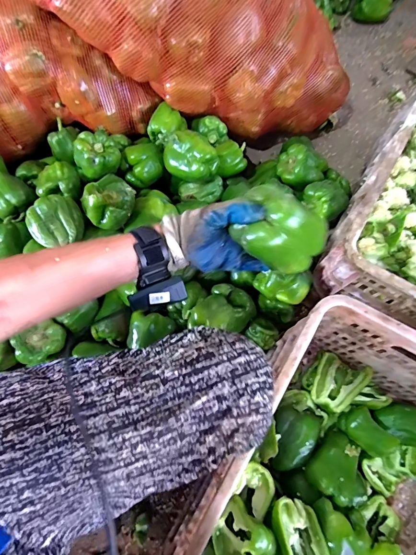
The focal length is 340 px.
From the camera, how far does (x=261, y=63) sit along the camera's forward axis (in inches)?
25.26

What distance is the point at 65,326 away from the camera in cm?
62.8

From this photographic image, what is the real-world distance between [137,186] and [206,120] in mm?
204

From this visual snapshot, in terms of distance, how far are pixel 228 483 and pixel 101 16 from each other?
0.699m

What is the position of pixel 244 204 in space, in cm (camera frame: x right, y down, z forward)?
(4.0, -8.0, 37.3)

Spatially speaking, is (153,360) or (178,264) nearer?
(153,360)

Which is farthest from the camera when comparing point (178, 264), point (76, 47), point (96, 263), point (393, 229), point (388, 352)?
point (76, 47)

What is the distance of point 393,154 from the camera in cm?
54.8

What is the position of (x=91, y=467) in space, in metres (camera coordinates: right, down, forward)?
(-0.091, 0.148, 0.265)

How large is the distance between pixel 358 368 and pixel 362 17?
1001 mm

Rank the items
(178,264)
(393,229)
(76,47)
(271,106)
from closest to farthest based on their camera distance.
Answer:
1. (178,264)
2. (393,229)
3. (76,47)
4. (271,106)

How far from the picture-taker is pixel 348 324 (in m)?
0.511

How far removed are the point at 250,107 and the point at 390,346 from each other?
52.6 centimetres

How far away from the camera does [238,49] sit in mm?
612

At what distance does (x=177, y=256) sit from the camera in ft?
1.324

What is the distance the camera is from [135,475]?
27.2 centimetres

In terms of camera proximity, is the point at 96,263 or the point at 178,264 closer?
the point at 96,263

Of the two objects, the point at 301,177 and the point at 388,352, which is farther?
the point at 301,177

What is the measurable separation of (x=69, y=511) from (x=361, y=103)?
107.1cm

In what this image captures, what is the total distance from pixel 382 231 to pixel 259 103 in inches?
14.11

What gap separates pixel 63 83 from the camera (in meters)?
0.657

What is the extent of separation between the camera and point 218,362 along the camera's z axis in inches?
10.53

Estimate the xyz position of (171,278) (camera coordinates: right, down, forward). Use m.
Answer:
(-0.045, 0.001, 0.416)
